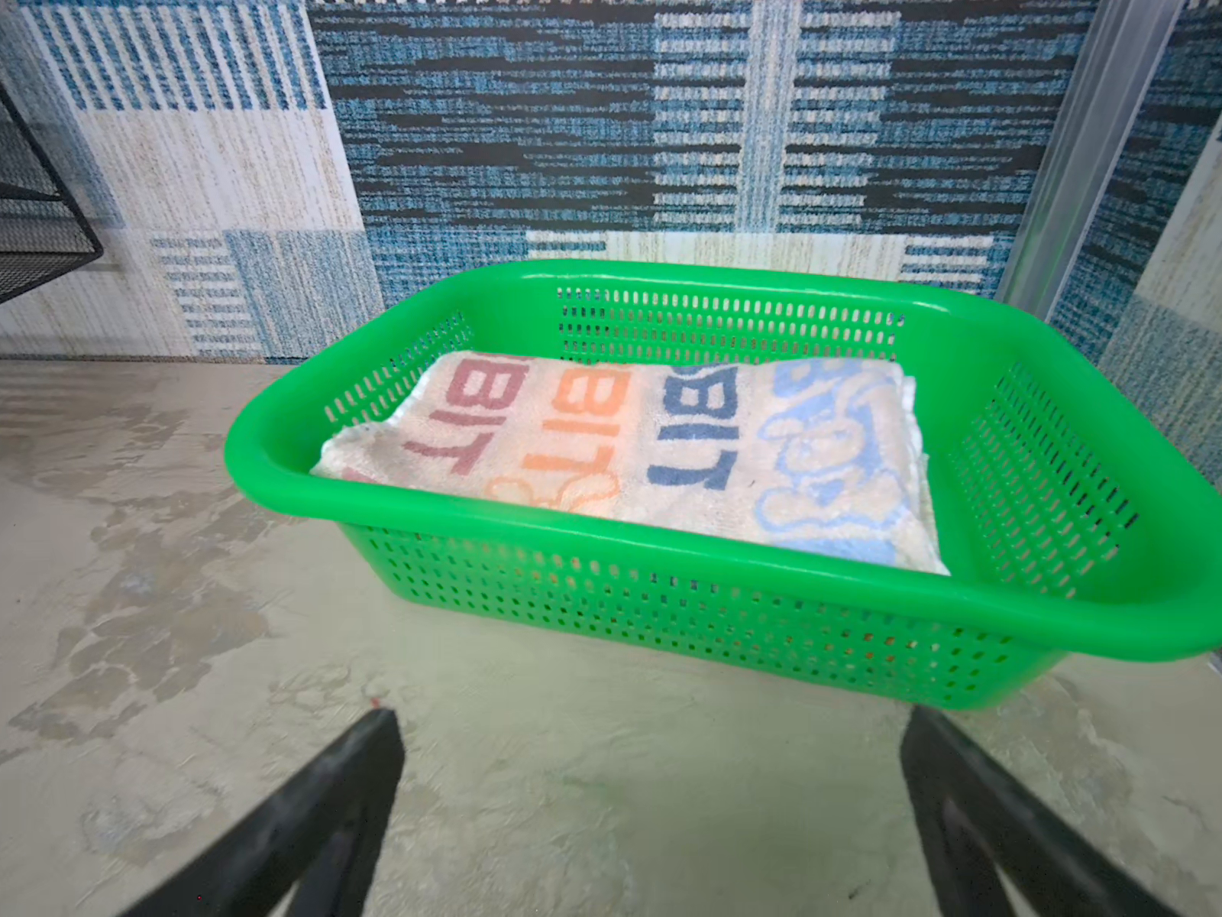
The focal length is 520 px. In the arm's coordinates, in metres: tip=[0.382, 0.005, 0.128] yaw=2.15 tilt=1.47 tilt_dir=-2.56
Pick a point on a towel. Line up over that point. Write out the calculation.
Towel: at (776, 453)
Spot straight below the gripper: below the image
Offset right in the image: about 0.057 m
Offset up in the image: about 0.140 m
Image right, in the arm's axes = (cos(yaw), sin(yaw)) = (cos(2.15), sin(2.15)) = (-0.547, 0.837)
Image up, in the arm's axes = (-sin(yaw), cos(yaw)) = (-0.837, -0.547)
Move = offset right * image right + offset up * image up = 0.057 * (-0.547, 0.837) + 0.140 * (-0.837, -0.547) = (-0.148, -0.029) m
New position = tip + move = (0.382, 0.005) + (-0.148, -0.029) = (0.234, -0.024) m
Distance to move = sqrt((-0.148)^2 + (-0.029)^2) = 0.151 m
Already lined up (within 0.02 m)? 0.151 >= 0.02, so no
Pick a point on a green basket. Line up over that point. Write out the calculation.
Green basket: at (1097, 549)
Spot straight below the gripper: below the image
Offset right in the image: about 0.177 m
Offset up in the image: about 0.097 m
Image right, in the arm's axes = (cos(yaw), sin(yaw)) = (cos(2.15), sin(2.15)) = (-0.547, 0.837)
Image up, in the arm's axes = (-sin(yaw), cos(yaw)) = (-0.837, -0.547)
Move = offset right * image right + offset up * image up = 0.177 * (-0.547, 0.837) + 0.097 * (-0.837, -0.547) = (-0.178, 0.095) m
New position = tip + move = (0.382, 0.005) + (-0.178, 0.095) = (0.204, 0.100) m
Distance to move = sqrt((-0.178)^2 + 0.095^2) = 0.202 m
Already lined up (within 0.02 m)? 0.202 >= 0.02, so no
